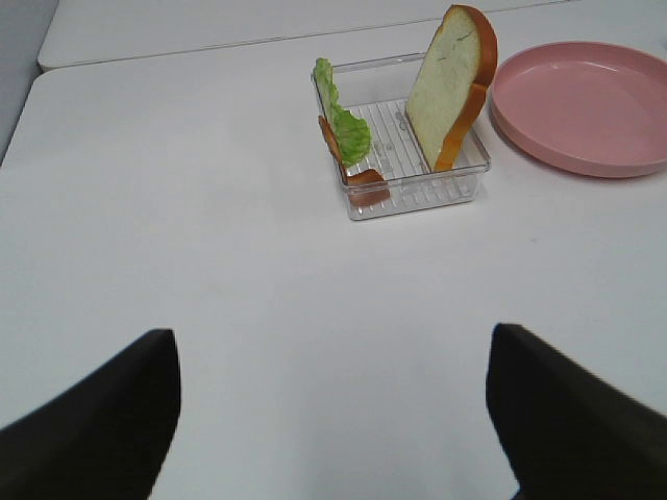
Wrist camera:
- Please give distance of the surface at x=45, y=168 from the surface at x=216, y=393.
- About 329mm
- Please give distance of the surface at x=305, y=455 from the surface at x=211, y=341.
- About 115mm
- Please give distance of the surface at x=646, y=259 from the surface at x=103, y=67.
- About 645mm
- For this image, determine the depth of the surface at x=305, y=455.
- About 342mm
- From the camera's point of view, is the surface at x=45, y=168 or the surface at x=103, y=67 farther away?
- The surface at x=103, y=67
